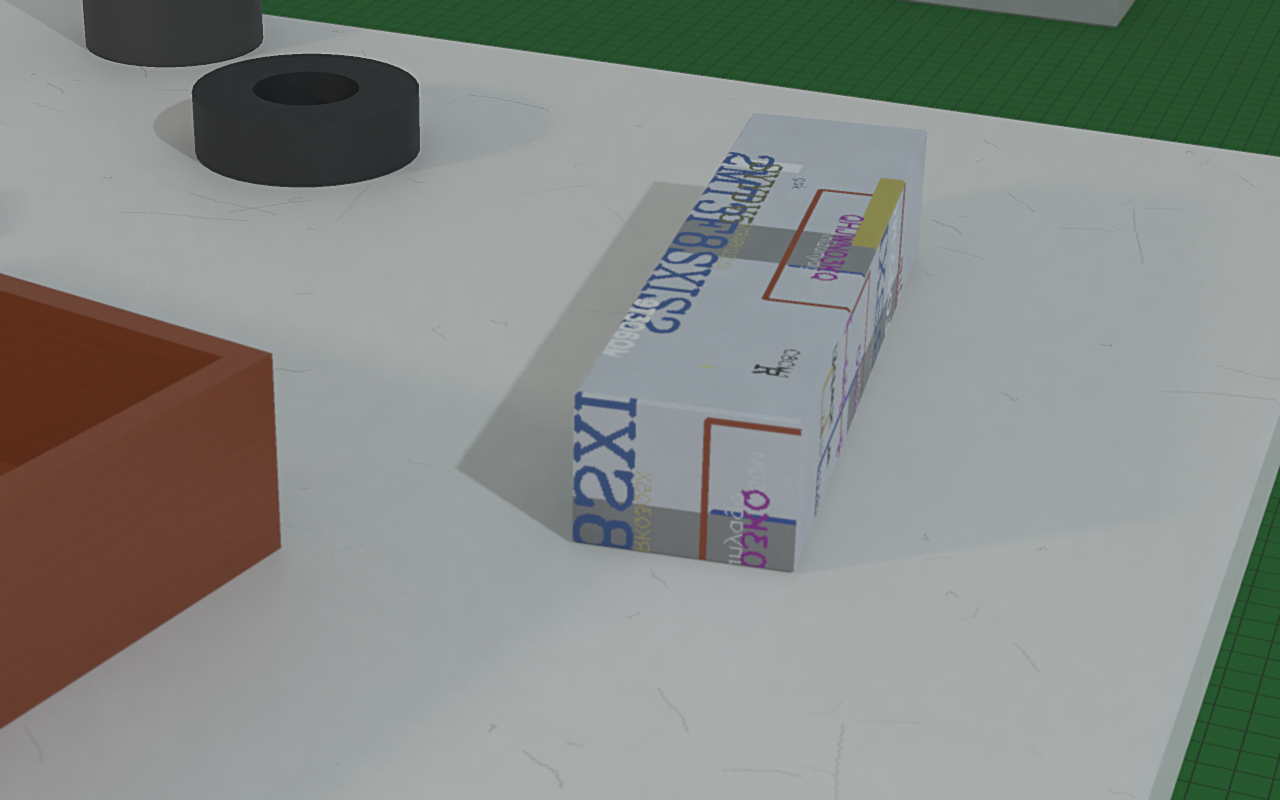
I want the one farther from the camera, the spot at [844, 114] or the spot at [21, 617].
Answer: the spot at [844, 114]
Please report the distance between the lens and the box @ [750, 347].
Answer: 541 millimetres
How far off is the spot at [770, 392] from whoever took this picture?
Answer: 521 millimetres
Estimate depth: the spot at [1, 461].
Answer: 557 millimetres
